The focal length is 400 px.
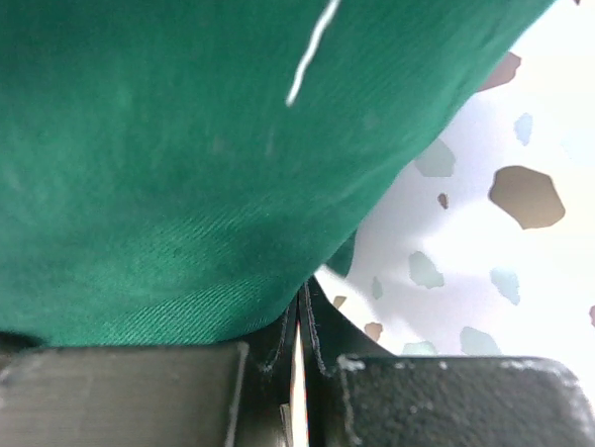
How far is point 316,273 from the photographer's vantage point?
0.180 metres

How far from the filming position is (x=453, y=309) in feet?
0.428

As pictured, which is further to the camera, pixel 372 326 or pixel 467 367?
pixel 372 326

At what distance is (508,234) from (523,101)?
1.46 inches

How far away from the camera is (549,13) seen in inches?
4.00

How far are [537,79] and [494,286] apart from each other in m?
0.059

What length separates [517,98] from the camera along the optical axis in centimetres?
10.9

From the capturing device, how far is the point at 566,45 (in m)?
0.099

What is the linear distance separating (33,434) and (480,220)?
120 mm

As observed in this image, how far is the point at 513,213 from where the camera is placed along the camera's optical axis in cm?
11.3

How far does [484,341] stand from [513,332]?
1.0cm

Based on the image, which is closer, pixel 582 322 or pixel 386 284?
pixel 582 322

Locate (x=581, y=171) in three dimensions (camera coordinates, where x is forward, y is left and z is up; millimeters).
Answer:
(99, -72, 13)

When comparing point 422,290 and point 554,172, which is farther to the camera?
point 422,290

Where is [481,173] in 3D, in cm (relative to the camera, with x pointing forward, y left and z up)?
(11.9, -5.5, 1.5)

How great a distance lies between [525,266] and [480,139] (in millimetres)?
39

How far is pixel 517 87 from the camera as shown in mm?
109

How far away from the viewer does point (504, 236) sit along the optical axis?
0.378ft

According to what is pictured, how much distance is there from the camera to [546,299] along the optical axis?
108mm

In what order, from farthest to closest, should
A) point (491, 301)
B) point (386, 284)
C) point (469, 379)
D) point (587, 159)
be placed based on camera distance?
point (386, 284), point (491, 301), point (587, 159), point (469, 379)

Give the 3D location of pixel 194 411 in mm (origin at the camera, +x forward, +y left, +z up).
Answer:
(31, 8, -15)

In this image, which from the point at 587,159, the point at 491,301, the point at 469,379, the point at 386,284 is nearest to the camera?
the point at 469,379

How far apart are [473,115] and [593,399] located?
0.277ft
